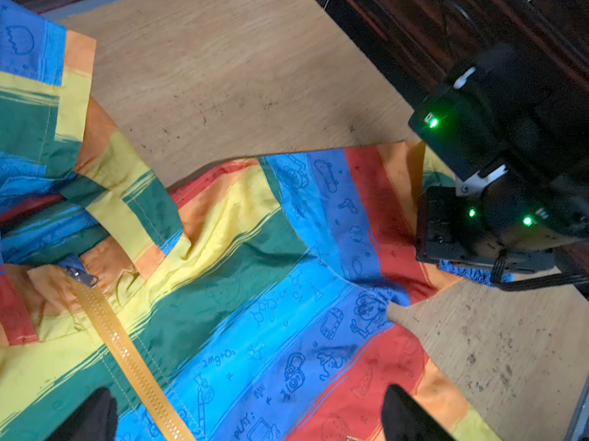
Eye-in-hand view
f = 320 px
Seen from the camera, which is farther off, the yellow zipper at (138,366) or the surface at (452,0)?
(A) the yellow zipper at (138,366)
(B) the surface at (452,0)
B
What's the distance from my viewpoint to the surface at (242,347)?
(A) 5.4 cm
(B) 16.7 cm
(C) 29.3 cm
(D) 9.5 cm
C
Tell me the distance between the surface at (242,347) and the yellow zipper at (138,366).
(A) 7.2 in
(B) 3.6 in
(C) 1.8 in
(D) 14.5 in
B
